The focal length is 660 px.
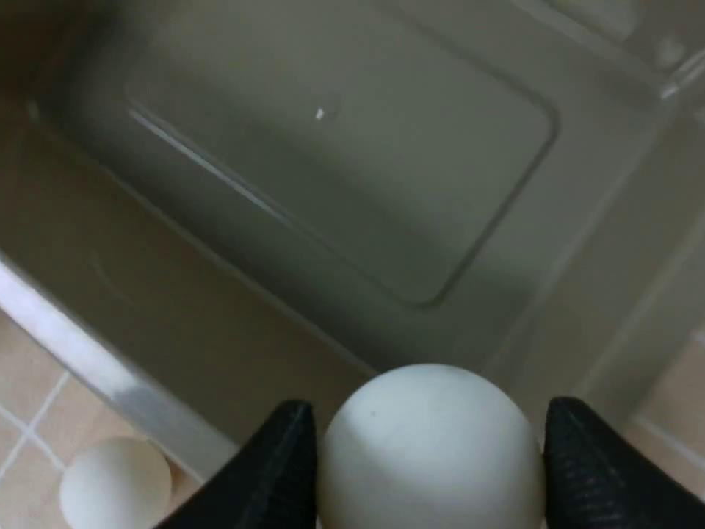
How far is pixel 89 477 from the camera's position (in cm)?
25.0

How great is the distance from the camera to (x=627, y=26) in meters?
0.25

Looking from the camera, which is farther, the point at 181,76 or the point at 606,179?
the point at 181,76

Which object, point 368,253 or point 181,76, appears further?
point 181,76

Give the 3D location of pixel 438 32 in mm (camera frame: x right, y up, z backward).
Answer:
(34, 93, -267)

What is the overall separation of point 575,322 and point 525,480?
113 millimetres

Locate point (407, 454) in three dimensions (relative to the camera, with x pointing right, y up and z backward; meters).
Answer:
(0.008, -0.027, -0.095)

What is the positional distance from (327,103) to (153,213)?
8.6cm

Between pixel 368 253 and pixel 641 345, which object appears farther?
pixel 368 253

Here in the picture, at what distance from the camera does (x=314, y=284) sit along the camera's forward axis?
269mm

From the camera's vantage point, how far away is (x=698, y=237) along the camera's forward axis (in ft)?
0.50

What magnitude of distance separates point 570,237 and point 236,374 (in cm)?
13.1

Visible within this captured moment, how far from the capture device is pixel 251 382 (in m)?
0.21

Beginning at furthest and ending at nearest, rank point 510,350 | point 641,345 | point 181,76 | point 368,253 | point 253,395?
point 181,76, point 368,253, point 510,350, point 253,395, point 641,345

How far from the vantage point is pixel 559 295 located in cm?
23.6

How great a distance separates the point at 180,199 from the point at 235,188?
2.5cm

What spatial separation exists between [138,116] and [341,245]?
0.11 m

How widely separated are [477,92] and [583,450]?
0.19 meters

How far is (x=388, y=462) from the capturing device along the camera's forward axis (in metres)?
0.10

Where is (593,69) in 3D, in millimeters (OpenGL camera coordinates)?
(92, 75, -250)

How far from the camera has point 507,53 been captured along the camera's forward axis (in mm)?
259

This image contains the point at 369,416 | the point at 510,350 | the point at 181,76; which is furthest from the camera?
the point at 181,76

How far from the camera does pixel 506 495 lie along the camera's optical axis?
0.09 m
